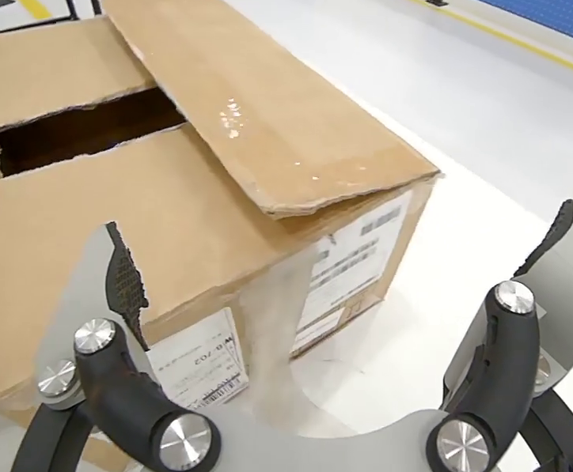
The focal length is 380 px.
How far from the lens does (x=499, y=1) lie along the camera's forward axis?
2315 mm

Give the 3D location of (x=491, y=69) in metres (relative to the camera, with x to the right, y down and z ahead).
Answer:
(1.134, -0.937, 1.962)

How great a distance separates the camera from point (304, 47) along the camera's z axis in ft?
6.834

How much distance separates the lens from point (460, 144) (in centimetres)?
154.7

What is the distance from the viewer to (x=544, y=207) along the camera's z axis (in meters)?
1.318

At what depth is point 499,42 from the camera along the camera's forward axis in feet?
7.196

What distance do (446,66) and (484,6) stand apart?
3.580 feet

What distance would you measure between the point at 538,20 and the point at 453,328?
109.95 inches

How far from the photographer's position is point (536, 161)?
147.8 centimetres

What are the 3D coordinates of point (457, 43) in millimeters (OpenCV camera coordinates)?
(1023, -1189, 2153)

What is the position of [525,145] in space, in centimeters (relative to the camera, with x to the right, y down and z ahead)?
(103.4, -38.5, 154.4)

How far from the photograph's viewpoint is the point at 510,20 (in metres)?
2.380

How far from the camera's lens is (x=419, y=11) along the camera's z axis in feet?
8.103

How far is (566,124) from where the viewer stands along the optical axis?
1.645m
